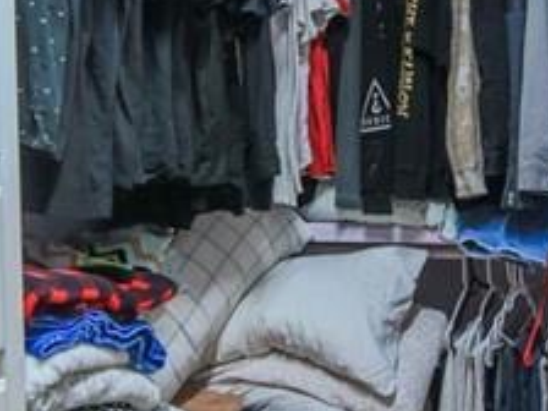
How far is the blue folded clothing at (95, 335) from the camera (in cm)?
135.4
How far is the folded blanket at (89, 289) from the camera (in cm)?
138.8
